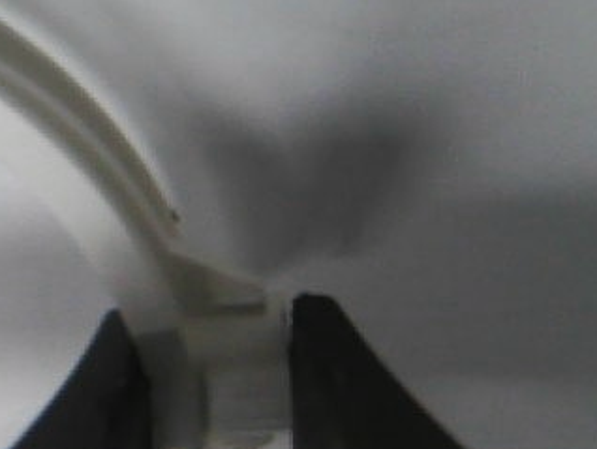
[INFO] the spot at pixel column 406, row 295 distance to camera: 145 mm
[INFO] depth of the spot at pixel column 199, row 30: 127 mm
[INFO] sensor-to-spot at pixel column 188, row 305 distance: 111 mm
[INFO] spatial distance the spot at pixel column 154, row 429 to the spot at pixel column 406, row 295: 66 mm
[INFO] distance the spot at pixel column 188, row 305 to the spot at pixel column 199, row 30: 40 mm
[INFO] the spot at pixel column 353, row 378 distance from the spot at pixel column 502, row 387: 65 mm
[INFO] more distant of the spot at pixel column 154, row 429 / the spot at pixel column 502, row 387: the spot at pixel column 502, row 387
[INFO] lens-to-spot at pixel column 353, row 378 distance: 93 mm
